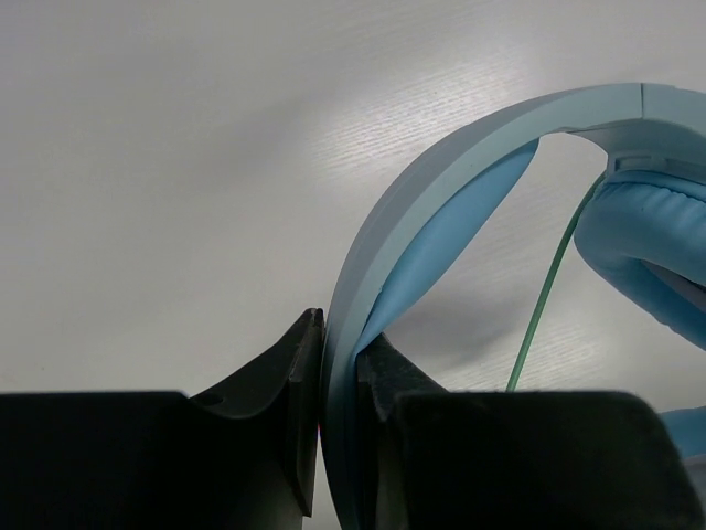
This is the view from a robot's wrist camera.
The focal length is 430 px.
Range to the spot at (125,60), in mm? The camera is separated from the spot at (125,60) by 318 mm.
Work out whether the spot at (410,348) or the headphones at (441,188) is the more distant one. Of the spot at (410,348) and the headphones at (441,188), the one farther from the camera is the spot at (410,348).
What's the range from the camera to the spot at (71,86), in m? The estimated depth of the spot at (71,86) from the camera is 0.316 m.
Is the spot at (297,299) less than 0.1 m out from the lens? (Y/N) N.
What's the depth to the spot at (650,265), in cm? The camera is separated from the spot at (650,265) by 15.2 cm.
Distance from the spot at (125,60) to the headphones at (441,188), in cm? The spot at (125,60) lies at a distance from the headphones at (441,188) of about 31.7 cm.
